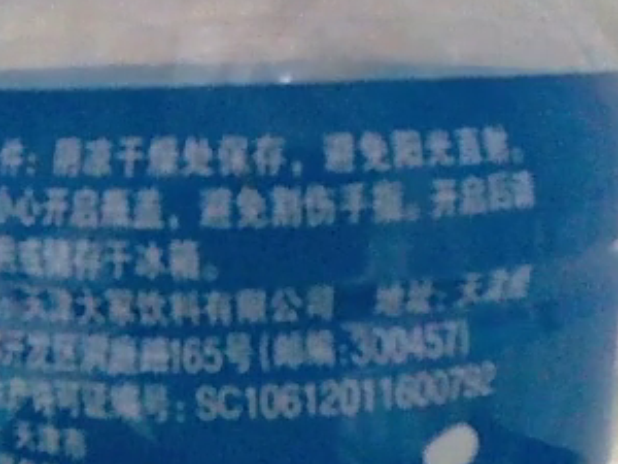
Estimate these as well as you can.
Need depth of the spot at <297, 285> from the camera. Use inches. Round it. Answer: 2
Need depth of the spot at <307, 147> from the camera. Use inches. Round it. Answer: 2
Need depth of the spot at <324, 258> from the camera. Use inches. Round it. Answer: 2
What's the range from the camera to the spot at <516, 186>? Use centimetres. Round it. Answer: 6
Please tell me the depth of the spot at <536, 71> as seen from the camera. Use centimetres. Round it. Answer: 6
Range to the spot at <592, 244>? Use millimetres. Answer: 65
